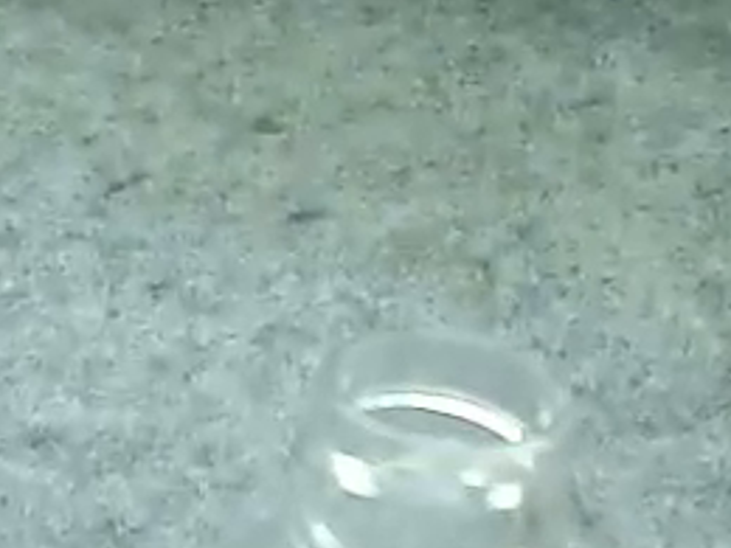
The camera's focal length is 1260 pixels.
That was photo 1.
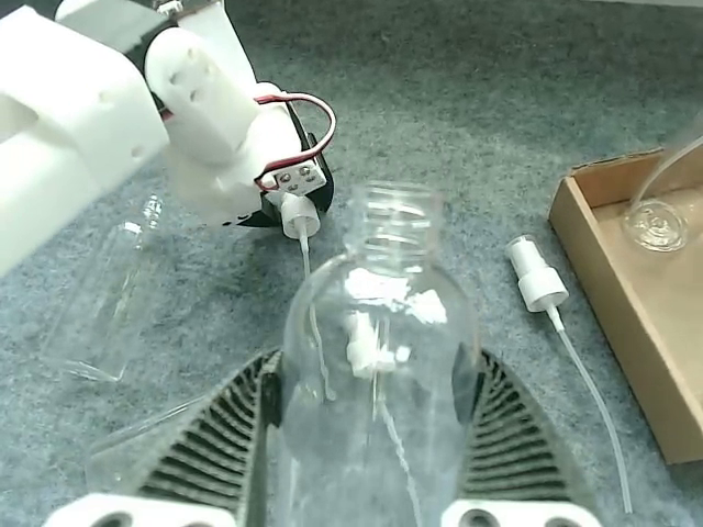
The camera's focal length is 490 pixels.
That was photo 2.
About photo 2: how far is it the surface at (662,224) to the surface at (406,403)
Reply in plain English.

The vector from the surface at (662,224) to the surface at (406,403) has a length of 25.4 cm.

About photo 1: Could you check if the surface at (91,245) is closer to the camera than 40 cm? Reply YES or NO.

YES.

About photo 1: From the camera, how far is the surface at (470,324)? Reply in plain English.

Relative to the camera, the surface at (470,324) sits at a depth of 25.2 cm.

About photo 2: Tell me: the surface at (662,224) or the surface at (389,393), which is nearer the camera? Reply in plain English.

Of the surface at (662,224) and the surface at (389,393), the camera is closer to the surface at (389,393).

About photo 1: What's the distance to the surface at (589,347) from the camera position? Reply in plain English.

Measured from the camera, the surface at (589,347) is 24.8 cm away.

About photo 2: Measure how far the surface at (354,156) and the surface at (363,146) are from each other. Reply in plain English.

In the real scene, the surface at (354,156) and the surface at (363,146) are separated by 1.1 cm, point to point.

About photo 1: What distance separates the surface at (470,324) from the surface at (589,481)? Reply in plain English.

The Euclidean distance from the surface at (470,324) to the surface at (589,481) measures 4.1 cm.

